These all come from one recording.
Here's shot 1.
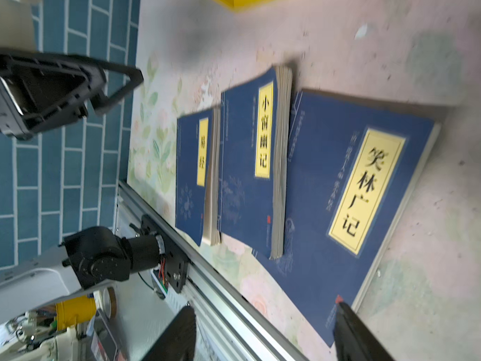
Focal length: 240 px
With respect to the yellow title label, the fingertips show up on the left side of the frame.
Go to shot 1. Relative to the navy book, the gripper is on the right.
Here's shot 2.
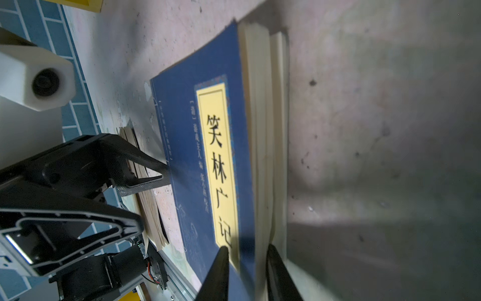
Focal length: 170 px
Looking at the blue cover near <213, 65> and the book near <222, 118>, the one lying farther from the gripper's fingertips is the blue cover.
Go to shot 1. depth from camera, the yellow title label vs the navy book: closer
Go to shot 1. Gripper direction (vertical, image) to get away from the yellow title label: down.
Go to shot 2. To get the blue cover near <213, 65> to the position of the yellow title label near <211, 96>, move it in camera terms 0.2 cm to the left, 1.1 cm down and 0.6 cm forward.
